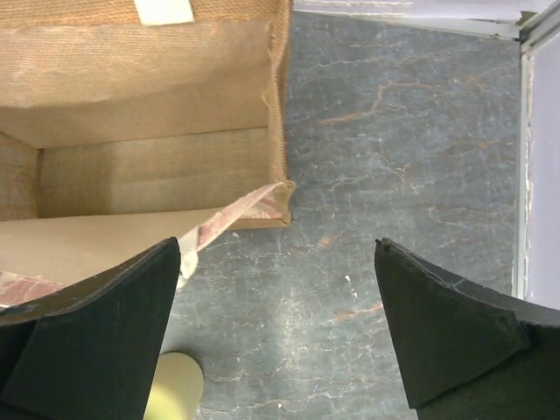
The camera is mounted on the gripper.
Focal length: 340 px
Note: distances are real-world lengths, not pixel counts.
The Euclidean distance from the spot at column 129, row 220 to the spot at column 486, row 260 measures 47.3 centimetres.
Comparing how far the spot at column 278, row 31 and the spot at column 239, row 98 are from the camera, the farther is the spot at column 239, row 98.
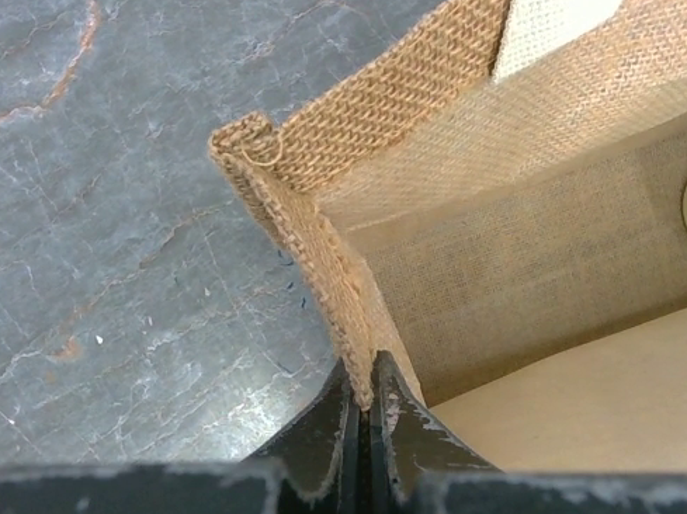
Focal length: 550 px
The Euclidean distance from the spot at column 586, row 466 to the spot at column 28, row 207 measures 34.6 centimetres.
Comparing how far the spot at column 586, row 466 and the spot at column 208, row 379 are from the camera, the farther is the spot at column 208, row 379.
